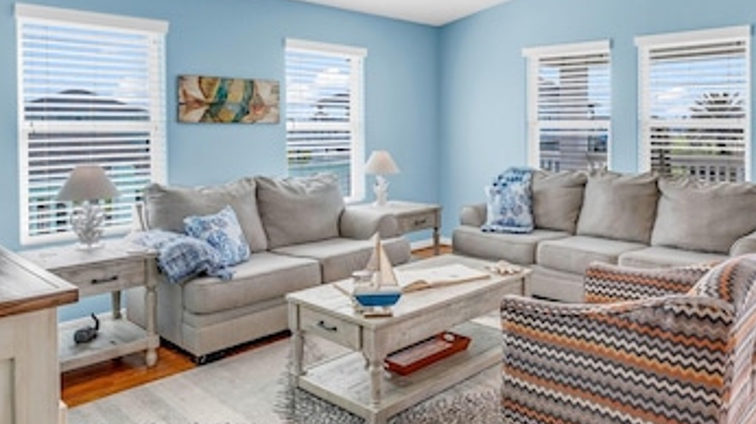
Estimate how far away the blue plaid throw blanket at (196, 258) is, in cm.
334.7
